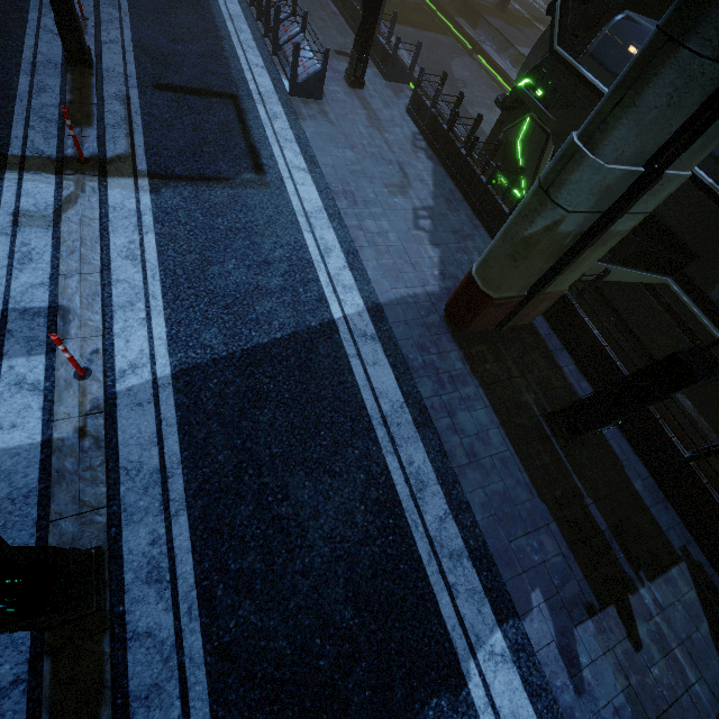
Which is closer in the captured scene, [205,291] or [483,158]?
[205,291]

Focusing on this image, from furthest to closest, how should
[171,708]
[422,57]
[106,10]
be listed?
[422,57]
[106,10]
[171,708]

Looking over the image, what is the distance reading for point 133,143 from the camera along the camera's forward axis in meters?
7.69

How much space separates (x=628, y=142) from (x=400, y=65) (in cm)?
1158

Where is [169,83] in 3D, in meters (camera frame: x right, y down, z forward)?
(-4.86, -7.04, 9.18)

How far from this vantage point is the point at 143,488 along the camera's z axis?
452 centimetres

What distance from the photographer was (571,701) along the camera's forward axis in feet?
15.0

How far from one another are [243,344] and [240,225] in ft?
9.44

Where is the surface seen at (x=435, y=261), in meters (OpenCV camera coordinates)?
(1.77, -2.30, 8.41)

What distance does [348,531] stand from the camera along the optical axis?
4.90 m

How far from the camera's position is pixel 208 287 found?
6328mm

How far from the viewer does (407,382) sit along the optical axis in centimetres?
643

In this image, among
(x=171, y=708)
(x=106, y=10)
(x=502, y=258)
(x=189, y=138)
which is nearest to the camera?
(x=171, y=708)

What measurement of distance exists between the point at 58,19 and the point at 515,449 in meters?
12.9

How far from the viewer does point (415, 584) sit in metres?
4.79

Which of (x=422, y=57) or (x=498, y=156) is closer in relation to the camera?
(x=498, y=156)

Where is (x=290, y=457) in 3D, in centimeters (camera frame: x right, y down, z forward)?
(-100, 142, 520)

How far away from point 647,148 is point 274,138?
8045 millimetres

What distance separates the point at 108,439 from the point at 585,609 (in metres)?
7.09

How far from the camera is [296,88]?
10383 millimetres

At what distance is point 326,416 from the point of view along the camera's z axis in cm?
568

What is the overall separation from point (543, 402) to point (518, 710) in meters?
4.66

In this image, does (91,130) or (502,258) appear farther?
(91,130)
